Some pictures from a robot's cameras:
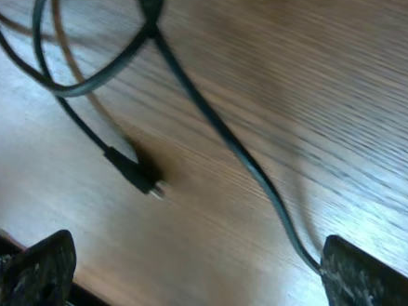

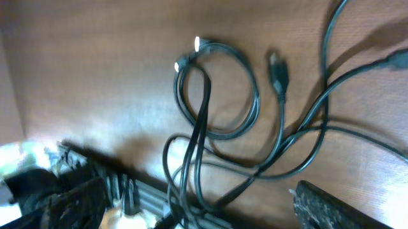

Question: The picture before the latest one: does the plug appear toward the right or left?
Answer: left

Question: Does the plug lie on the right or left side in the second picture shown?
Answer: right

